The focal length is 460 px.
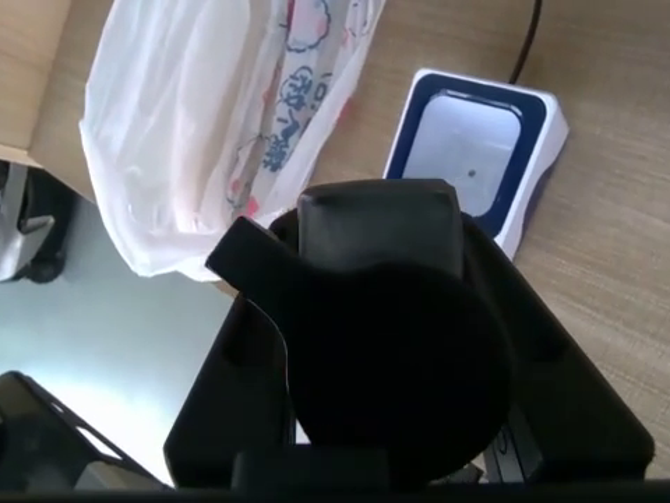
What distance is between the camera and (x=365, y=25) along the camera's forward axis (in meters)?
0.373

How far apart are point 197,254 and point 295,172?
105 millimetres

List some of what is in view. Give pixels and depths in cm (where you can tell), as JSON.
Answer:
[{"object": "dark container", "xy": [388, 322]}, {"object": "scanner", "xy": [471, 140], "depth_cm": 28.5}]

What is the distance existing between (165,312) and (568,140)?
147.2cm

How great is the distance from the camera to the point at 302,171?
36.2cm

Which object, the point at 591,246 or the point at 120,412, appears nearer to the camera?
the point at 591,246

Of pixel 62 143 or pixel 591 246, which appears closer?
pixel 591 246

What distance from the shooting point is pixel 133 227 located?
0.361m

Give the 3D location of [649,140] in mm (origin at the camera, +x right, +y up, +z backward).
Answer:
(203, 72, -292)

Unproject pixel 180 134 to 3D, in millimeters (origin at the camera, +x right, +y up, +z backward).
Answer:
(-149, 113, -439)

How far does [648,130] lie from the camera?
293 millimetres

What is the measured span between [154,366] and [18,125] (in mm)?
1091

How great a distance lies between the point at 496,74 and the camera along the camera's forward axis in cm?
34.3

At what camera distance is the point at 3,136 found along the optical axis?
2.096ft

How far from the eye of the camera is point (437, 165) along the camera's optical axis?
0.296m

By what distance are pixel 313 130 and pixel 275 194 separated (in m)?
0.061

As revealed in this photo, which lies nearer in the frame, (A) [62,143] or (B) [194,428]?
(B) [194,428]

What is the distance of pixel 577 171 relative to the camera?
1.021 ft
